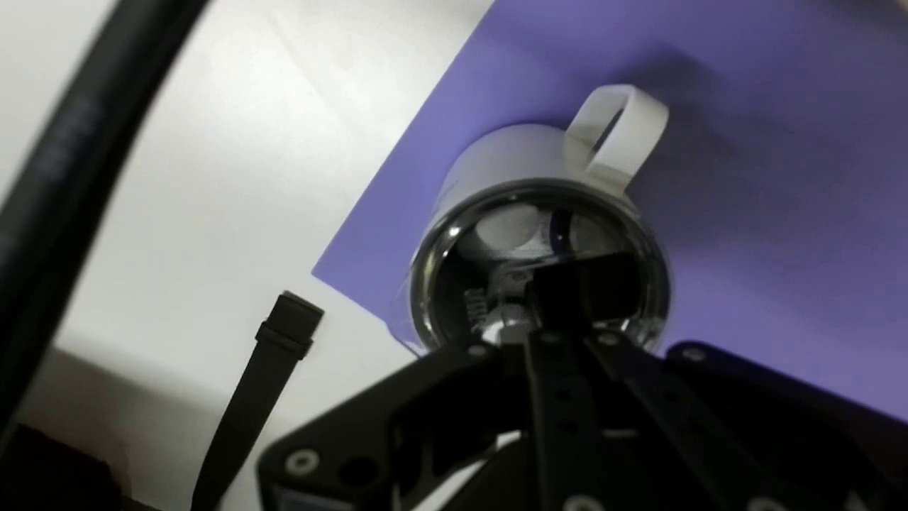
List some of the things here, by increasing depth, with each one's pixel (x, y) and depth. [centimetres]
- white metal mug: [592, 162]; 16.8 cm
- purple paper sheet: [774, 191]; 24.6 cm
- black strap: [284, 339]; 30.2 cm

